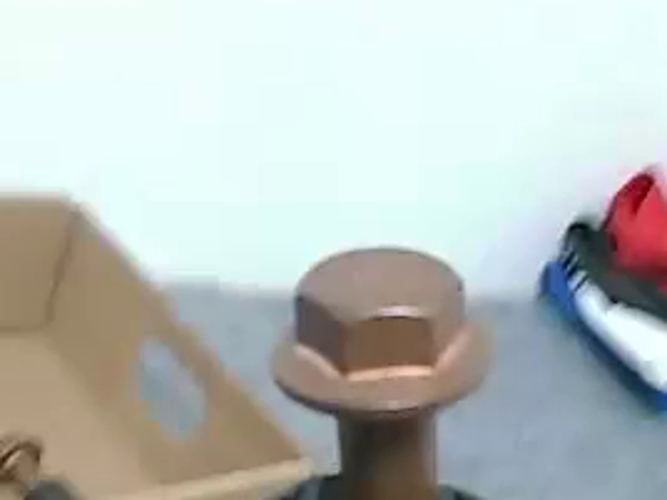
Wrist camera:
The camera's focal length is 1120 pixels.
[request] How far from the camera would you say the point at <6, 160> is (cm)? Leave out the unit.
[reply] 52.4
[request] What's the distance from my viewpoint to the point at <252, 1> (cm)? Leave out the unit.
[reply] 54.0
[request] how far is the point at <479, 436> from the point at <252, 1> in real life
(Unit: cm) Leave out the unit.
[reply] 24.0
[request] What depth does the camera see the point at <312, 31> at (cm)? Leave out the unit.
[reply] 56.4
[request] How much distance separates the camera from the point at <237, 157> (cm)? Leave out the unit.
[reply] 58.2
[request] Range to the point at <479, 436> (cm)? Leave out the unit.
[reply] 56.7
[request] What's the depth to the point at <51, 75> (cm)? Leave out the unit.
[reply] 51.3
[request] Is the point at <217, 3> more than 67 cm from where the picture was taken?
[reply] no
